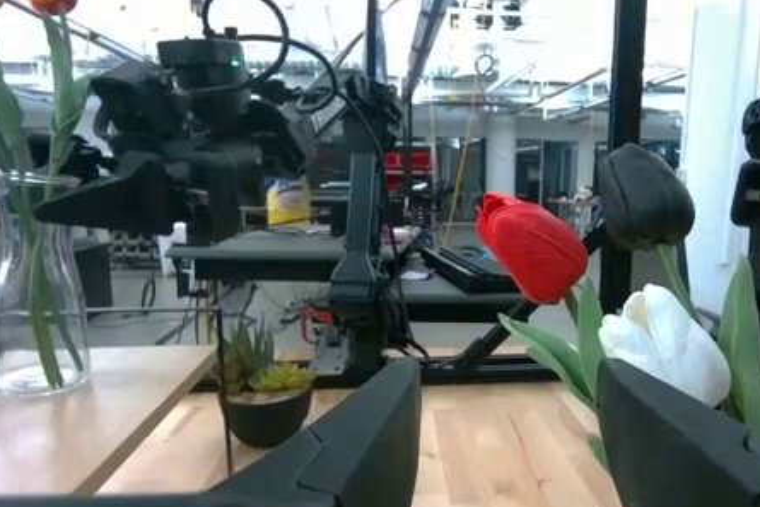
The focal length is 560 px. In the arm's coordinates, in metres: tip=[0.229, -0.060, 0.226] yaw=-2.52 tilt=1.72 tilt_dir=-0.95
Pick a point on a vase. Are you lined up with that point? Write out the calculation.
Vase: at (36, 321)
Where the gripper would land if lowered straight down: below the picture
Offset right in the picture: about -0.288 m
Offset up in the picture: about 0.243 m
Picture right, in the arm's axes = (cos(yaw), sin(yaw)) = (cos(-2.52), sin(-2.52)) = (-0.813, -0.582)
Picture up, in the arm's axes = (-sin(yaw), cos(yaw)) = (0.582, -0.813)
Move = offset right * picture right + offset up * picture up = -0.288 * (-0.813, -0.582) + 0.243 * (0.582, -0.813) = (0.376, -0.030) m
New position = tip + move = (0.229, -0.060) + (0.376, -0.030) = (0.605, -0.090) m
Distance to move = sqrt(0.376^2 + (-0.030)^2) = 0.377 m
Lined up (within 0.02 m)? 0.377 >= 0.02, so no
